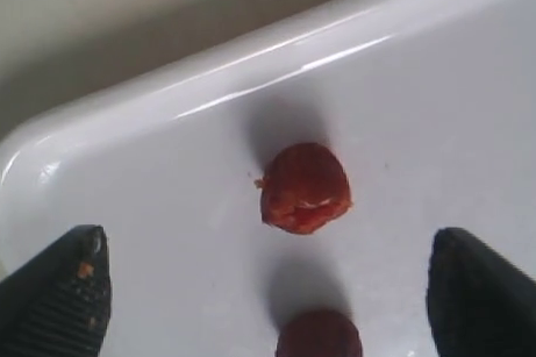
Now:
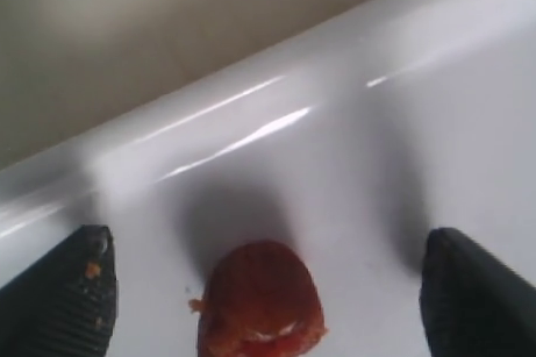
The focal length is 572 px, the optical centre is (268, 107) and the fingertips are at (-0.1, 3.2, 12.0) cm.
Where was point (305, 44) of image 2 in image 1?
[345, 4]
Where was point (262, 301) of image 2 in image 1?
[308, 182]
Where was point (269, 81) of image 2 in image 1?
[314, 31]
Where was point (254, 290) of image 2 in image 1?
[303, 175]
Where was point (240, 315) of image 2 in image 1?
[292, 191]
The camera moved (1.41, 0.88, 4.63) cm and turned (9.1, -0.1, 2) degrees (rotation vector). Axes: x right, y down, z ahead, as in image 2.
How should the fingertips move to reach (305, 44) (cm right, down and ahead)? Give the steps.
In image 1: (345, 4)
Lens distortion: small
With the camera's turn undone = (345, 4) rotated by (-9.1, 0.1, -2) degrees = (343, 93)
Parallax in y = 93 − 44 = 49 px
Pixels from centre = 93 − 107 = -14 px
Depth = (focal length × move down − pixels from centre × move ahead) ÷ parallax = (572 × 0.88 − (-14) × 4.63) ÷ 49 = (503.36 − (-64.82)) ÷ 49 = 568.18 ÷ 49 = 11.6 cm
Right of the camera = (x − centre x) × depth ÷ focal length = (305 − 268) × 11.6 ÷ 572 = 0.8 cm
Down from the camera = (y − centre y) × depth ÷ focal length = (44 − 107) × 11.6 ÷ 572 = -1.3 cm
Offset = (right, down, depth) − fingertips = (0.8, -1.3, 11.6) − (-0.1, 3.2, 12.0) = (0.9, -4.5, -0.4) cm
Would the fingertips close on that exact spot? no
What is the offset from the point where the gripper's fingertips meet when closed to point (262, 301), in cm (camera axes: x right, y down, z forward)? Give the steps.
In image 1: (308, 182)
Lens distortion: small
With the camera's turn undone = (308, 182) rotated by (-9.1, 0.1, -2) degrees = (315, 276)
Parallax in x = 315 − 262 = 53 px
Pixels from centre = 315 − 268 = 47 px
Depth = (focal length × move right − pixels from centre × move ahead) ÷ parallax = (572 × 1.41 − 47 × 4.63) ÷ 53 = (806.52 − 217.61) ÷ 53 = 588.91 ÷ 53 = 11.1 cm
Right of the camera = (x − centre x) × depth ÷ focal length = (262 − 268) × 11.1 ÷ 572 = -0.1 cm
Down from the camera = (y − centre y) × depth ÷ focal length = (301 − 107) × 11.1 ÷ 572 = 3.8 cm
Offset = (right, down, depth) − fingertips = (-0.1, 3.8, 11.1) − (-0.1, 3.2, 12.0) = (0.0, 0.6, -0.9) cm
Would the fingertips close on that exact spot? yes
